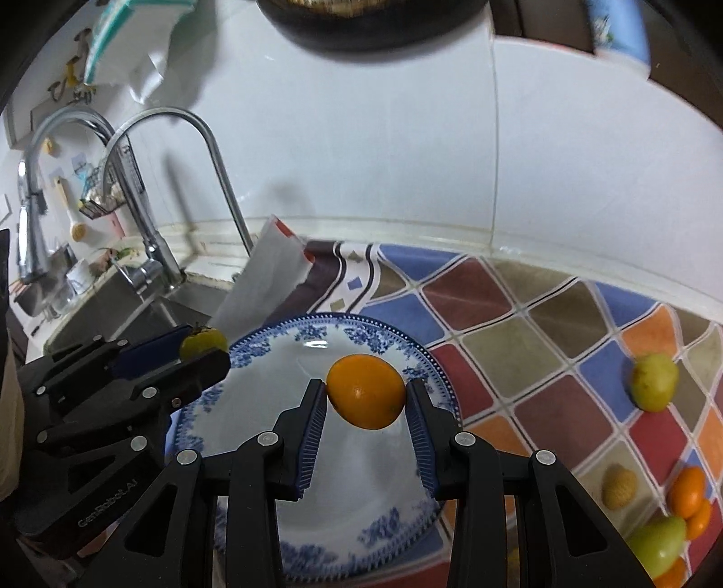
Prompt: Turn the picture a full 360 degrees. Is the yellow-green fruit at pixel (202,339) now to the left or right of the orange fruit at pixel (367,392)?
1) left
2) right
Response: 1)

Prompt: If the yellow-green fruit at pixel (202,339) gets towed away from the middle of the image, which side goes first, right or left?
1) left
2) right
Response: 1)

